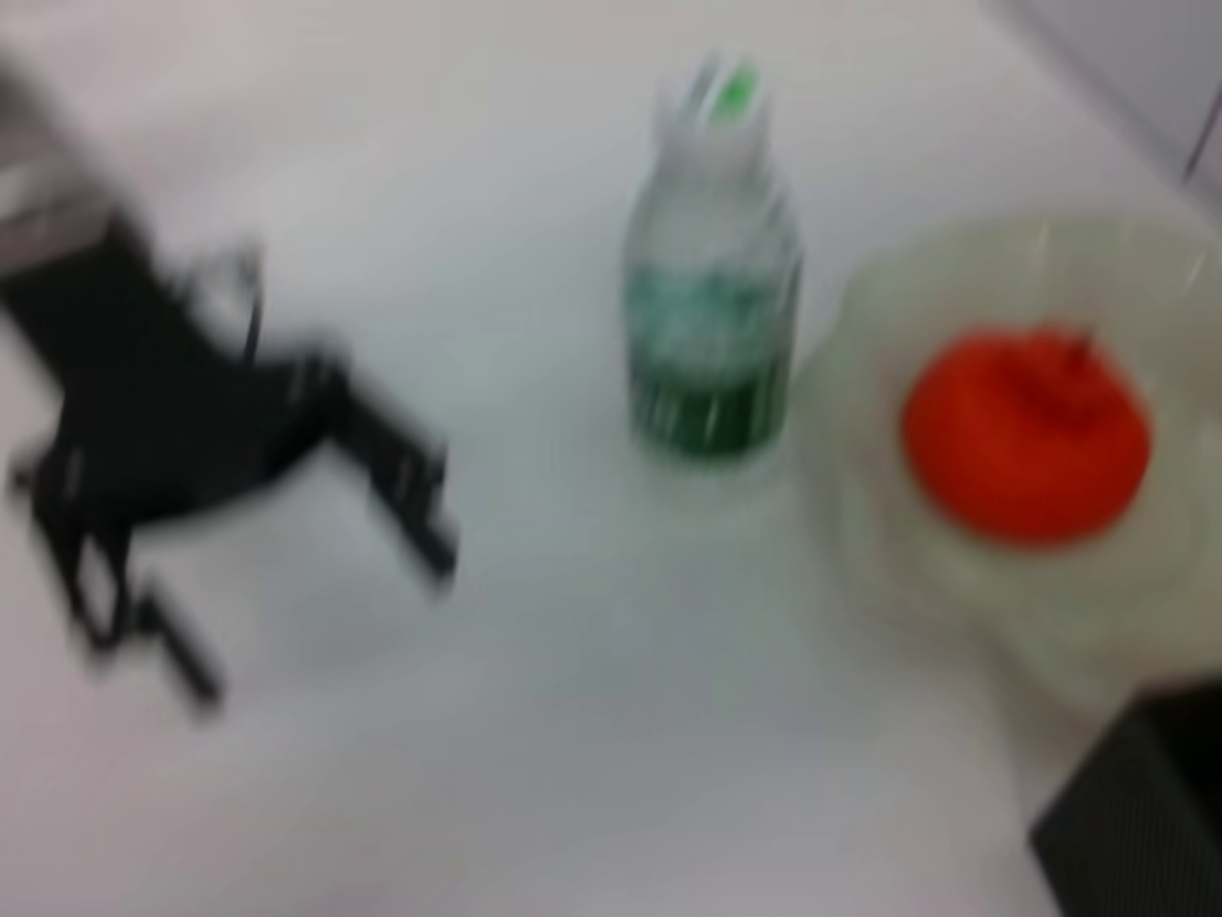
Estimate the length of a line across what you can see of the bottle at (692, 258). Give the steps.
Physical span ≈ 5.6 cm
Edges: (625, 253), (798, 266)
Span in the image = √((798 - 625)² + (266 - 253)²) = 173 px
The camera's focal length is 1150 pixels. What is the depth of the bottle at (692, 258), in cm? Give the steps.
Depth = focal length × physical span / span in the image = 1150 × 5.6 / 173 = 37.2 cm
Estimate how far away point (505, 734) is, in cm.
38.6
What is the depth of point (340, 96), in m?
0.583
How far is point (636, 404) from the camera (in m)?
0.428
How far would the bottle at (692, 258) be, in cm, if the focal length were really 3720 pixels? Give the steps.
Depth = focal length × physical span / span in the image = 3720 × 5.6 / 173 = 120.4 cm
